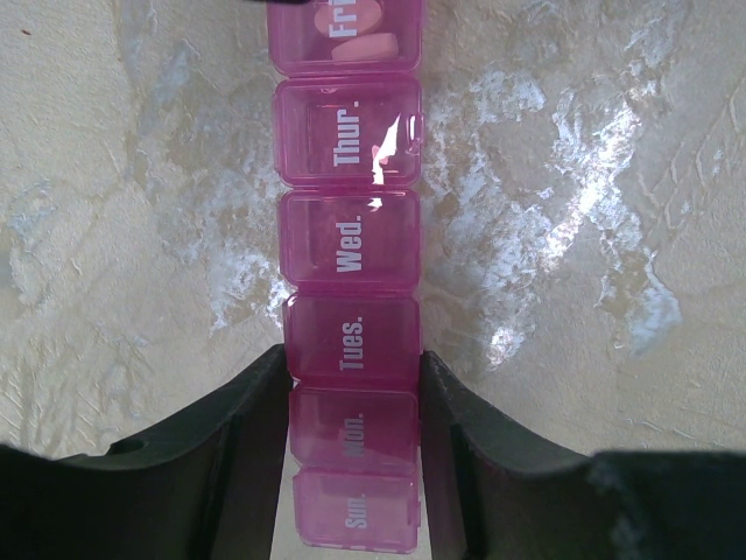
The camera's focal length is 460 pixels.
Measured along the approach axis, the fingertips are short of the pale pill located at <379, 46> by 4 centimeters.
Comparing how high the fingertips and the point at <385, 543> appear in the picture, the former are higher.
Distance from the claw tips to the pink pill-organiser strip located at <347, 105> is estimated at 8 centimeters.
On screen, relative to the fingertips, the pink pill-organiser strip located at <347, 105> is higher.
